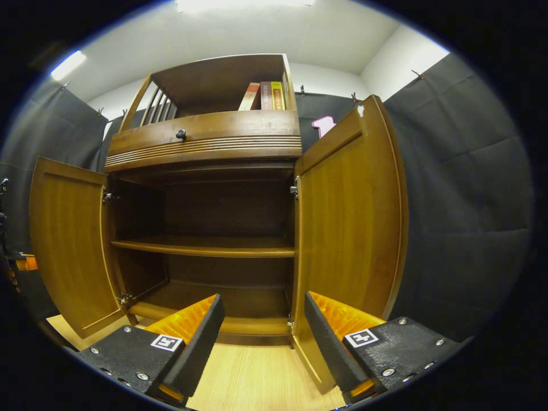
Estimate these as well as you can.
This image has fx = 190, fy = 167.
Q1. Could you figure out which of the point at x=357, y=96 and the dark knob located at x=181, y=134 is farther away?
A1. The point at x=357, y=96 is further away.

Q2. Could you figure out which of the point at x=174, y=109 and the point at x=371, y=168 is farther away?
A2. The point at x=174, y=109 is further away.

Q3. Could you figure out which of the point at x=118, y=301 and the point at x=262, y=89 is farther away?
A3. The point at x=262, y=89 is further away.

